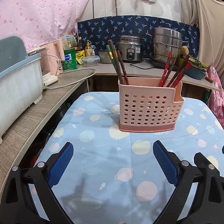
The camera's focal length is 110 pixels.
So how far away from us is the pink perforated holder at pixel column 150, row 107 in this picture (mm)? 255 millimetres
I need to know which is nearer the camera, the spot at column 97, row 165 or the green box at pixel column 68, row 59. the spot at column 97, row 165
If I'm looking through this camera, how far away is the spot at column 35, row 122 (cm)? 26.1 centimetres
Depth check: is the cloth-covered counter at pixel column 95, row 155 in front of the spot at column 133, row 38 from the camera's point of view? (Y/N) Y
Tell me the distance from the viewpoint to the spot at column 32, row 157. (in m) 0.388 metres
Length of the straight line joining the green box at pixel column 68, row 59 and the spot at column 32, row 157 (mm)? 674 millimetres
